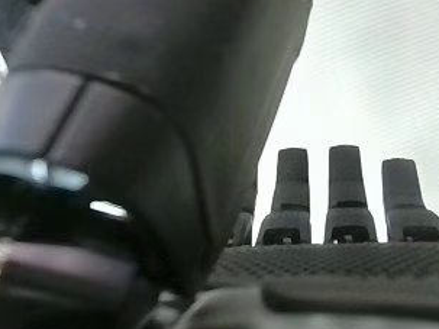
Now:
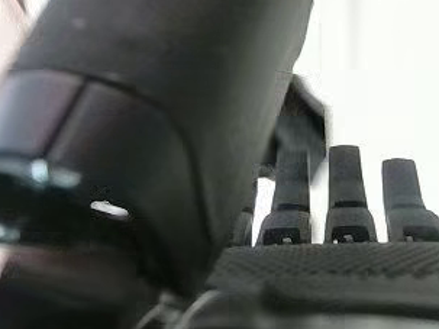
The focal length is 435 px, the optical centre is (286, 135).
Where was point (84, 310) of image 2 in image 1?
on the gripper
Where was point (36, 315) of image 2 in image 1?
on the gripper
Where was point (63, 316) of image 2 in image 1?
on the gripper
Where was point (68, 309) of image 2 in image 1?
on the gripper
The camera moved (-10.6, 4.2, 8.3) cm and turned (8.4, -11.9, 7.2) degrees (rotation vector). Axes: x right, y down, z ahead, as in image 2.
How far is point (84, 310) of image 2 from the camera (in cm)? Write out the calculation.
Same point in image 1: it moves with the camera, so can't triangulate
Depth ≈ 5.2 cm
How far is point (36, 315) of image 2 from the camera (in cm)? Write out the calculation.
Same point in image 1: it moves with the camera, so can't triangulate
Depth ≈ 5.1 cm
